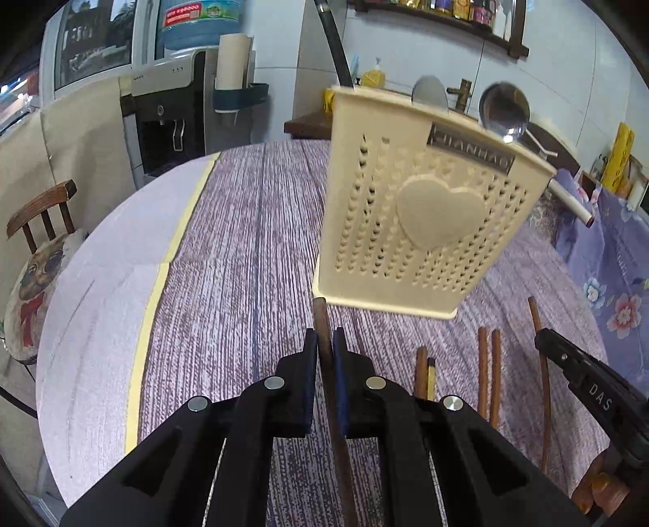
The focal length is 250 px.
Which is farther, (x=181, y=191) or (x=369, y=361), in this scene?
(x=181, y=191)

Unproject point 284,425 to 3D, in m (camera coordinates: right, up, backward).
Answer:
(-0.013, -0.047, -0.065)

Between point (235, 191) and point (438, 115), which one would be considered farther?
point (235, 191)

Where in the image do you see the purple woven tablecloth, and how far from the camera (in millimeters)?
[243,243], 235 millimeters

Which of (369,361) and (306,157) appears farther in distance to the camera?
(306,157)

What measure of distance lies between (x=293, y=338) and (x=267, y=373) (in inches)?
1.30

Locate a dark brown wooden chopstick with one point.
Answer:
[323, 324]

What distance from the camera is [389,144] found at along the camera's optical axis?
106 millimetres

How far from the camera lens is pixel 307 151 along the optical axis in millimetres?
445

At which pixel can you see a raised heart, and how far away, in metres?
(422, 211), 0.129 metres

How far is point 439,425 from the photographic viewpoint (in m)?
0.06

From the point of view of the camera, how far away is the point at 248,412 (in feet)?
0.21

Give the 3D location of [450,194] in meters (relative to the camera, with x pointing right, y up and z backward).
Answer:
(0.068, 0.042, -0.119)

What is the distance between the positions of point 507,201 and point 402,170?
6.9 centimetres

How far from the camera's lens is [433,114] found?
90mm

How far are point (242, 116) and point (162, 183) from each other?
510 millimetres

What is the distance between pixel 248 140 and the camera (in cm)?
77.9

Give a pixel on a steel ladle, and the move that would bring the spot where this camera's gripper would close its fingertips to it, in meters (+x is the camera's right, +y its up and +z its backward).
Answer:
[505, 110], offset (0.129, 0.150, 0.018)

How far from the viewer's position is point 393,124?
98 mm

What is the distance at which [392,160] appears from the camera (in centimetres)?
11.1

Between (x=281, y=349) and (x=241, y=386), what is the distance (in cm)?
3.9
